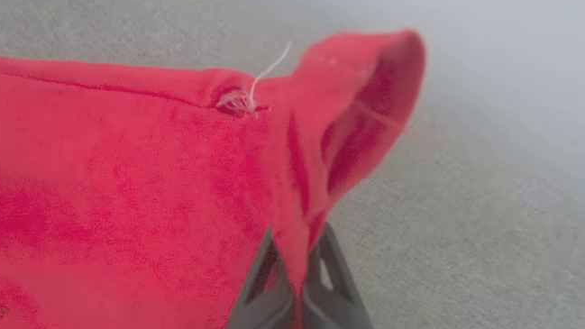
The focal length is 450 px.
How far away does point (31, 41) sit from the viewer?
278 millimetres

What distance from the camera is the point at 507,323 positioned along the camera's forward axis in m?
0.247

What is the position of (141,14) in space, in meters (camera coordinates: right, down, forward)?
(-0.102, -0.101, 0.295)

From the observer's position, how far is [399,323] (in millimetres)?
240

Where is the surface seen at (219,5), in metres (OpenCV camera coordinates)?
(-0.051, -0.111, 0.307)

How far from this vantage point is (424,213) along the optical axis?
0.264 m

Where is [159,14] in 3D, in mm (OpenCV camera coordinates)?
(-90, -101, 296)

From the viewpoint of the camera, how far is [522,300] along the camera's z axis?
253mm

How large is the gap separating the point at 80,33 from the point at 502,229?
0.291 m

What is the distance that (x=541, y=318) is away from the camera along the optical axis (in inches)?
9.87

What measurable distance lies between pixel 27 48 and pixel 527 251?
333mm

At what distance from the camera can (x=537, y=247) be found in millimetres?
266

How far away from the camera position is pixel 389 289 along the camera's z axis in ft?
0.805

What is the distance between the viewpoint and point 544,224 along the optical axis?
10.72 inches
